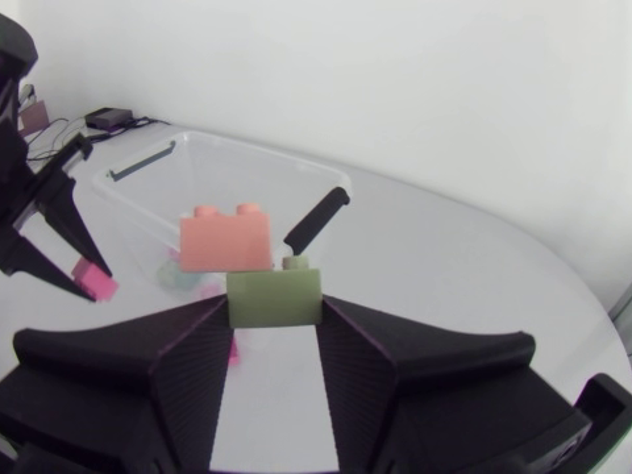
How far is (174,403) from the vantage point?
0.148 ft

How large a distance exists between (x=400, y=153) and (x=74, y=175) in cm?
88.8

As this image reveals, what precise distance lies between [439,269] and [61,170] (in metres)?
0.534

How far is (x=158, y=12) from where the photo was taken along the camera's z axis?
684mm

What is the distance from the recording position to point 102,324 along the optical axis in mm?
329

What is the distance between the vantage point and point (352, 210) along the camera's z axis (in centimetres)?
60.5

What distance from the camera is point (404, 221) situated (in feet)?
1.945

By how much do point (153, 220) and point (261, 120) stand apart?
25.17 inches

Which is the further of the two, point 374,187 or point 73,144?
point 374,187

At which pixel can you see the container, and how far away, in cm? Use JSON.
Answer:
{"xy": [263, 150], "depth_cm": 37.3}

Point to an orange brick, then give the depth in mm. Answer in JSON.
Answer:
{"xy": [225, 240], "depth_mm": 100}

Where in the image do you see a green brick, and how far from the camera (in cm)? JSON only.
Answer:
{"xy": [274, 296], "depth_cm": 9.9}

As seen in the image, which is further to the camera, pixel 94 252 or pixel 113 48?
pixel 113 48

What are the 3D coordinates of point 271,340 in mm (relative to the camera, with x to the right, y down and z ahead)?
(-53, 132, 362)

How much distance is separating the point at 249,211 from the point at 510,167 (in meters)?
0.695

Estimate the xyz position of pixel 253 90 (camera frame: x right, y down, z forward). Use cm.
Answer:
(-16.7, -41.0, 75.2)

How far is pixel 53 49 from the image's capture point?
995mm

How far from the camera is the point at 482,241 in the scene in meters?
0.566

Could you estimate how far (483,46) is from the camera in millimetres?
459

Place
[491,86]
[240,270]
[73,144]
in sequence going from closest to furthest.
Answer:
[240,270]
[73,144]
[491,86]
